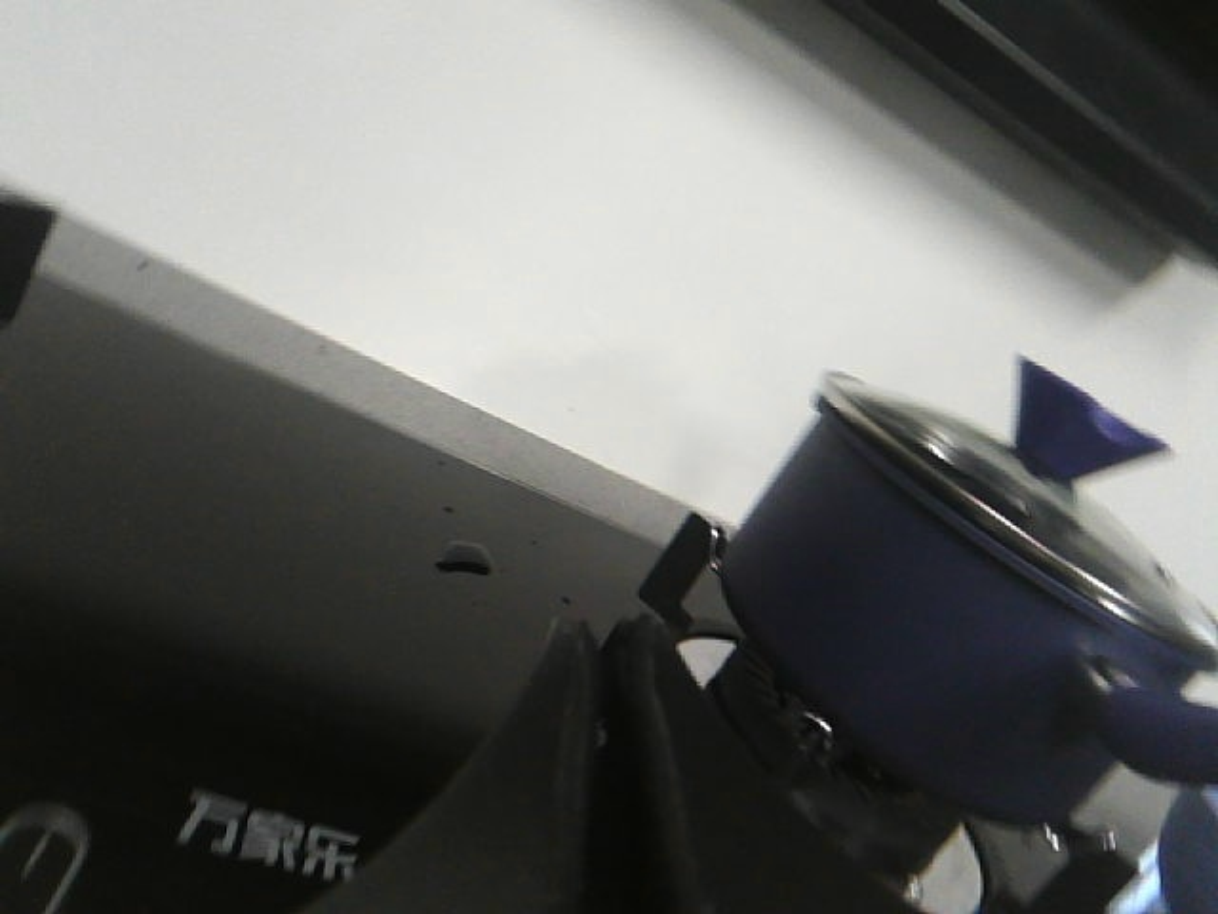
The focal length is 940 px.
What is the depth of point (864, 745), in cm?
30.3
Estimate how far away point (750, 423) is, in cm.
62.5
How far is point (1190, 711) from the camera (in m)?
0.251
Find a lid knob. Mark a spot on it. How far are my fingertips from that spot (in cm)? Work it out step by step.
Where the fingertips would meet: at (606, 686), depth ≈ 11.6 cm
Lid knob: at (1068, 437), depth ≈ 32.3 cm
Ahead = object depth - fingertip depth = 32.3 - 11.6 = 20.7 cm
Right of the fingertips ≈ 15.7 cm
Down from the fingertips ≈ -2.7 cm
Total distance = sqrt(ahead^2 + right^2 + down^2) = sqrt(20.7^2 + 15.7^2 + (-2.7)^2) = 26.1 cm
